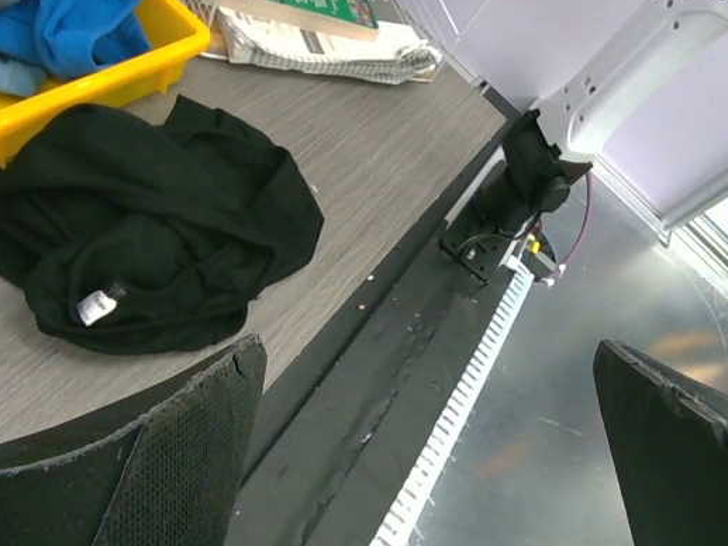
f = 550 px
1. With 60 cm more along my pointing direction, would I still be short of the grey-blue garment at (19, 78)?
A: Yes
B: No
B
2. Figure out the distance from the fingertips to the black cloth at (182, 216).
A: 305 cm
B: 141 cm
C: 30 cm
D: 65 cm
C
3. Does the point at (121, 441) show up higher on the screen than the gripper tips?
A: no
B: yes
A
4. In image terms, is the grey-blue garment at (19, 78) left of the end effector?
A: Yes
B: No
A
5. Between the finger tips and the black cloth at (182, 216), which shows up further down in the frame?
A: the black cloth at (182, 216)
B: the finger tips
B
